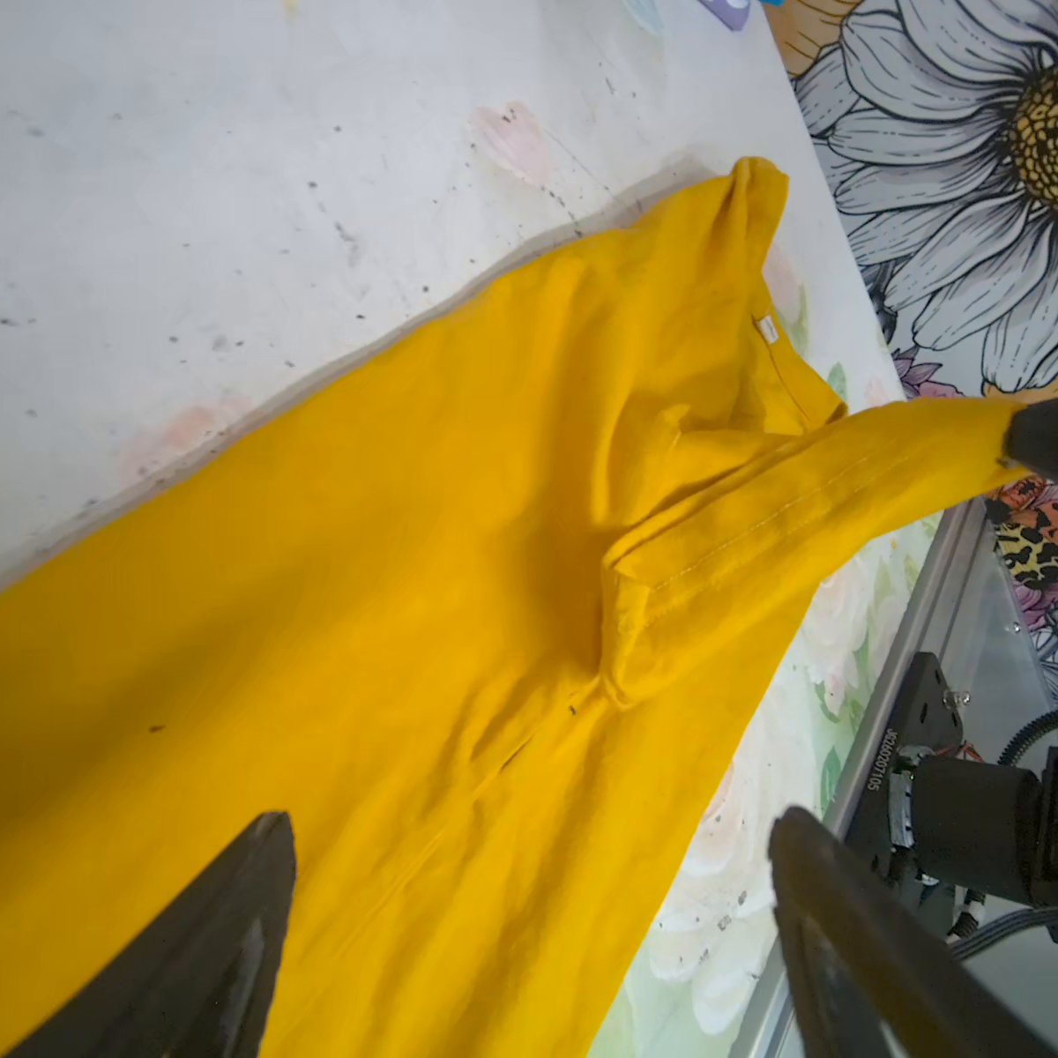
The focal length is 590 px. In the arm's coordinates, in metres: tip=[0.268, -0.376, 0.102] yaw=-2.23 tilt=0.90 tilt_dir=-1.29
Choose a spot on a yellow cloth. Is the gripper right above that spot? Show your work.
Yellow cloth: pixel (443, 629)
Spot straight below the gripper: (338, 770)
Gap right in the picture ≈ 0.029 m
Gap up in the picture ≈ 0.035 m
Picture right, in the arm's axes = (cos(yaw), sin(yaw)) = (cos(-2.23), sin(-2.23)) = (-0.612, -0.790)
Picture up, in the arm's axes = (-sin(yaw), cos(yaw)) = (0.790, -0.612)
Move = gap right × picture right + gap up × picture up = 0.029 × (-0.612, -0.790) + 0.035 × (0.790, -0.612) = (0.010, -0.044) m
New position = tip + move = (0.268, -0.376) + (0.010, -0.044) = (0.278, -0.420) m
Distance to move = √(0.010² + (-0.044)²) = 0.045 m
Lined up (within 0.02 m)? 0.045 ≥ 0.02, so no
